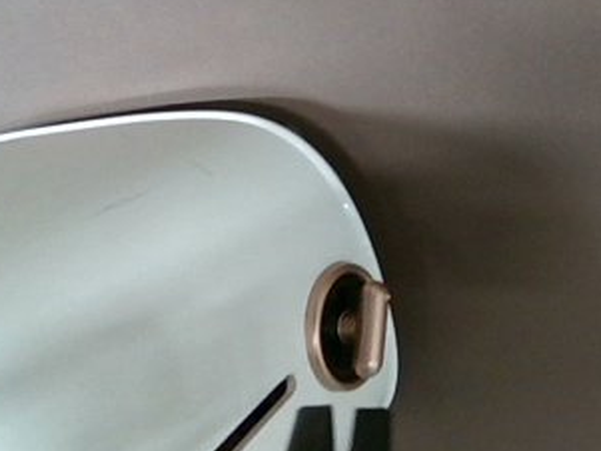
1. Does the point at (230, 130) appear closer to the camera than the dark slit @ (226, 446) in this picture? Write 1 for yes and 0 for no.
0
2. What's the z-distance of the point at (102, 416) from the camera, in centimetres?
17.7 cm.
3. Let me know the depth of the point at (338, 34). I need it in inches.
9.8 in.
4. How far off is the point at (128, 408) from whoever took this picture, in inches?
7.1 in.
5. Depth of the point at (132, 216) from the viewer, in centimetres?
21.3 cm.
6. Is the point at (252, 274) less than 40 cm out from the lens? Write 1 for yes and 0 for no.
1
